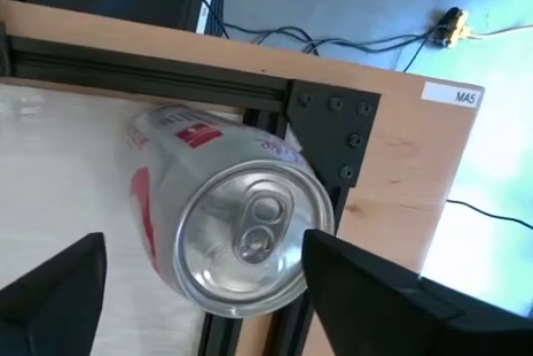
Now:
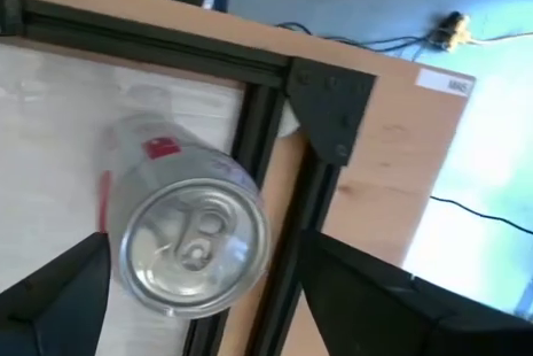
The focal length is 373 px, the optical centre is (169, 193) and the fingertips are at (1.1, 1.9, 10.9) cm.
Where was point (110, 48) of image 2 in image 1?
[103, 82]
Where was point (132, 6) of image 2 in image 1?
[122, 37]
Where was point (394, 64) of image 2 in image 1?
[398, 80]
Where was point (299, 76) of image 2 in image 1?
[300, 99]
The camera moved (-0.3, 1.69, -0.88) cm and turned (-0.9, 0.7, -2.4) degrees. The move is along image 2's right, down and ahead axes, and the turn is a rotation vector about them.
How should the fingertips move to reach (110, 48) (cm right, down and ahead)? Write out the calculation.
In image 1: (103, 82)
Lens distortion: small
Corrected for the turn = (103, 82) rotated by (0.9, -0.7, 2.4) degrees = (103, 73)
Disparity in y = 73 - 48 = 25 px
Pixels from centre = 73 - 193 = -120 px
Depth = (focal length · move down - pixels from centre · move ahead) / disparity = (373 · 1.69 - (-120) · (-0.88)) / 25 = (630.37 - 105.6) / 25 = 524.77 / 25 = 21.0 cm
Right of the camera = (x - centre x) · depth / focal length = (110 - 169) · 21.0 / 373 = -3.3 cm
Down from the camera = (y - centre y) · depth / focal length = (48 - 193) · 21.0 / 373 = -8.2 cm
From the fingertips = (right, down, depth) - fingertips = (-3.3, -8.2, 21.0) - (1.1, 1.9, 10.9) = (-4.4, -10.1, 10.1) cm
Between the fingers? no
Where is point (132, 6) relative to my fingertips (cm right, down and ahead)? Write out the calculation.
In image 1: (122, 37)
Lens distortion: small
Corrected for the turn = (122, 37) rotated by (0.9, -0.7, 2.4) degrees = (124, 28)
Disparity in y = 28 - 6 = 22 px
Pixels from centre = 28 - 193 = -165 px
Depth = (focal length · move down - pixels from centre · move ahead) / disparity = (373 · 1.69 - (-165) · (-0.88)) / 22 = (630.37 - 145.2) / 22 = 485.17 / 22 = 22.1 cm
Right of the camera = (x - centre x) · depth / focal length = (132 - 169) · 22.1 / 373 = -2.2 cm
Down from the camera = (y - centre y) · depth / focal length = (6 - 193) · 22.1 / 373 = -11.1 cm
From the fingertips = (right, down, depth) - fingertips = (-2.2, -11.1, 22.1) - (1.1, 1.9, 10.9) = (-3.3, -13.0, 11.2) cm
Between the fingers? no
